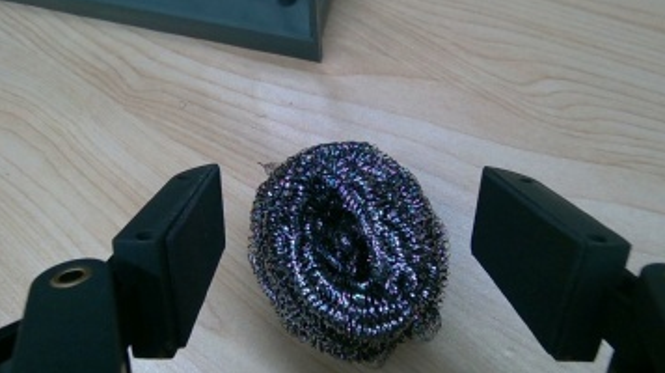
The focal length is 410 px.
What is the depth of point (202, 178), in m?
0.090
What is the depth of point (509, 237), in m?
0.089
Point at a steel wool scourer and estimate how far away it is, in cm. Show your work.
Location: (345, 248)
Opposite edges: (265, 294), (432, 207)
Span in the image = sqrt((432 - 265)^2 + (294 - 207)^2) = 188 px
Real span: about 5.3 cm
Distance = focal length * real span / span in the image = 410 * 5.3 / 188 = 11.6 cm
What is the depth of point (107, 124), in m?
0.185
